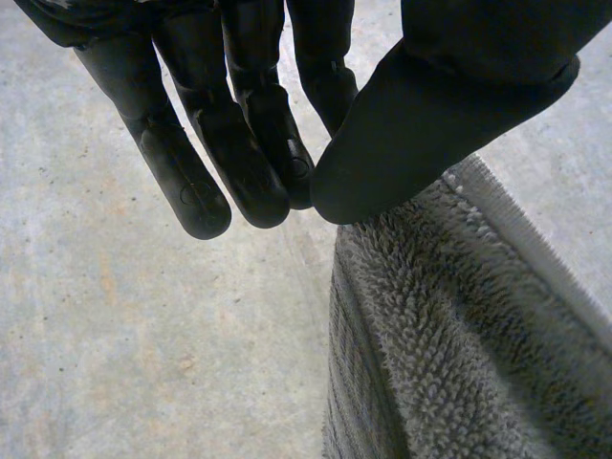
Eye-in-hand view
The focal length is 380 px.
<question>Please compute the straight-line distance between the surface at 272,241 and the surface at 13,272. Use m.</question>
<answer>0.464</answer>
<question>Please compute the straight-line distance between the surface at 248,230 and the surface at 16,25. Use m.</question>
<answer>0.681</answer>
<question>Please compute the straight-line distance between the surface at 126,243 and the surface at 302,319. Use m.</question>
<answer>0.363</answer>
